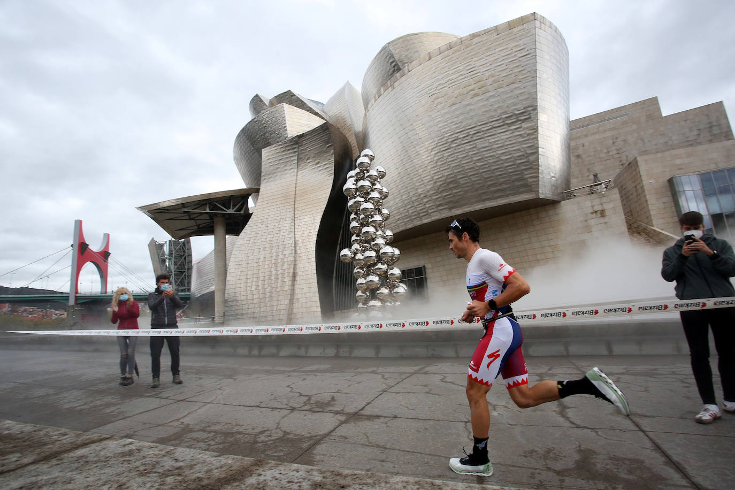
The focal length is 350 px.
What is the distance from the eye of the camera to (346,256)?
7.98 metres

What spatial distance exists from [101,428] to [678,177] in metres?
17.1

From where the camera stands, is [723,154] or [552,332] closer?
[552,332]

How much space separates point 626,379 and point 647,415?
42.4 inches

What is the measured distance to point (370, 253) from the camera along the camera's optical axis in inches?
307

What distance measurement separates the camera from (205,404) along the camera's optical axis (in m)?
3.01

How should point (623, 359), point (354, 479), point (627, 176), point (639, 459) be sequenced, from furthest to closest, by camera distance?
point (627, 176) > point (623, 359) > point (639, 459) > point (354, 479)

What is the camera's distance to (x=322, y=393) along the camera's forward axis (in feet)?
10.5

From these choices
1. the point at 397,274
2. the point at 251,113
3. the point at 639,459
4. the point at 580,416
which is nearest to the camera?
the point at 639,459

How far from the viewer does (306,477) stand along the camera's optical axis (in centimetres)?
127

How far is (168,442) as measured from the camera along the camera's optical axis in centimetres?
209

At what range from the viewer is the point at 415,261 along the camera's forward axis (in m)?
14.8

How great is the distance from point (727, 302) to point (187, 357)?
7744 mm

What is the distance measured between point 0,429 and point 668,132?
76.2 ft

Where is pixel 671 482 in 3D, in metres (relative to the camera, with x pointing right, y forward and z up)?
(1.19, 1.35, -0.93)

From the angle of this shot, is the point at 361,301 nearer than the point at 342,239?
Yes

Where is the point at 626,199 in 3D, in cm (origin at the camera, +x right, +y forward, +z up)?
(1099, 1469, 192)

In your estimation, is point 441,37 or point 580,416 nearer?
point 580,416

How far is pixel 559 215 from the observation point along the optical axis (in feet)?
38.5

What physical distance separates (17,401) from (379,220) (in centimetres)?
630

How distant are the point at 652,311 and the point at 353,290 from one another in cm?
1314

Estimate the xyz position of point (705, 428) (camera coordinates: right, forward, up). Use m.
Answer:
(1.86, 1.90, -1.01)

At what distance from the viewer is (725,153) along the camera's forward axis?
40.7 feet
